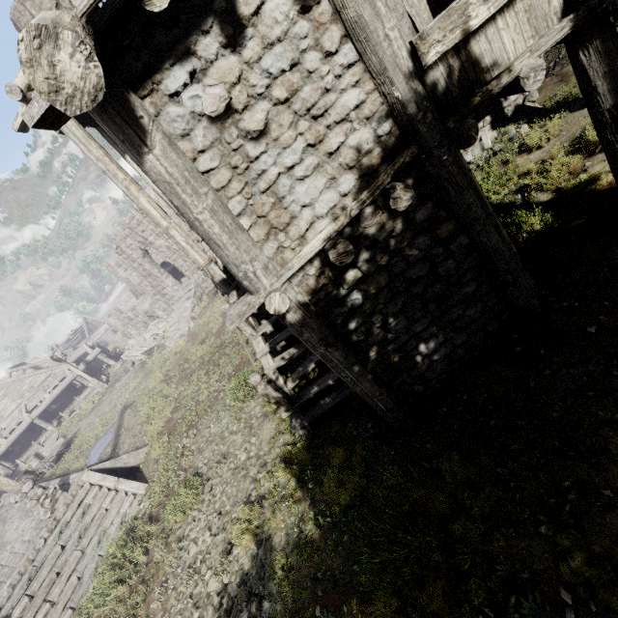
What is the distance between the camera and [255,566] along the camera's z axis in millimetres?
5852

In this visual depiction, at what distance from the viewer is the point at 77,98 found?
8.35ft

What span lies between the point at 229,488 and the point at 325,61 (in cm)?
873

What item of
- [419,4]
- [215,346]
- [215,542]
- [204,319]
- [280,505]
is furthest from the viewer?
[204,319]

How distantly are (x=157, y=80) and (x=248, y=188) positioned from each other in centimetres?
132

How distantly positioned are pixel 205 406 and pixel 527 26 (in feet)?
40.9

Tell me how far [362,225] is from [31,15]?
368 centimetres

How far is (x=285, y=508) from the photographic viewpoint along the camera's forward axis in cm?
630

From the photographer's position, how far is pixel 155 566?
7.59 m

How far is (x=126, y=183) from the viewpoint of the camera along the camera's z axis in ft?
25.4

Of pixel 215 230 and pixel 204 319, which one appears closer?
pixel 215 230

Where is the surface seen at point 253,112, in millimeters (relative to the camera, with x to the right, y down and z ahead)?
(-607, -2148, 3377)

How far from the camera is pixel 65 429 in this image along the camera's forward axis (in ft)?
82.7

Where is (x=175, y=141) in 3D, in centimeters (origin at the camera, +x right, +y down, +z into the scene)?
(-146, -183, 337)

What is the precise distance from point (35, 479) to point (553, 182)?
2939 cm

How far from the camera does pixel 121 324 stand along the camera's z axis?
2852 centimetres

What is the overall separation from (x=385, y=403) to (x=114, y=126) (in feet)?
16.6

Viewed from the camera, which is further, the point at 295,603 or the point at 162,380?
the point at 162,380

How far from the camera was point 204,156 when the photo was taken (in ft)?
11.4

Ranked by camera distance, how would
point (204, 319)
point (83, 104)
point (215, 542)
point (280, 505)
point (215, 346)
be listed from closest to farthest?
point (83, 104) < point (280, 505) < point (215, 542) < point (215, 346) < point (204, 319)

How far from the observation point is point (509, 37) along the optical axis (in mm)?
3541

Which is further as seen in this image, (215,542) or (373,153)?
(215,542)

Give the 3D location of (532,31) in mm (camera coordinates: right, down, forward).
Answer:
(2573, -3195, 3557)
